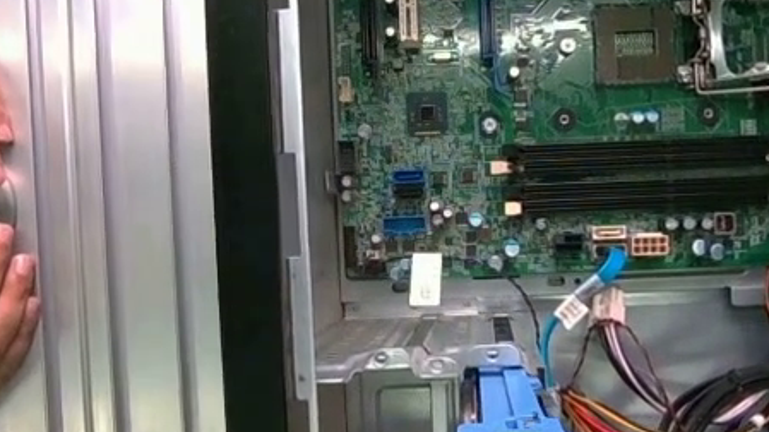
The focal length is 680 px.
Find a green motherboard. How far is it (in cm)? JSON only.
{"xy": [602, 69], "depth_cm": 35.2}
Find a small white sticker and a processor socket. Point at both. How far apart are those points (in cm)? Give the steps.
Small white sticker: at (423, 276), depth ≈ 29.9 cm
Processor socket: at (631, 43), depth ≈ 35.2 cm
Gap in the image plane ≈ 15.8 cm
Depth gap = 35.2 - 29.9 = 5.3 cm
Total distance = sqrt(gap in the image plane^2 + depth gap^2) = sqrt(15.8^2 + 5.3^2) = 16.7 cm
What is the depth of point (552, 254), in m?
0.355
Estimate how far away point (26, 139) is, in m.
0.381
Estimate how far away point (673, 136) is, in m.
0.352
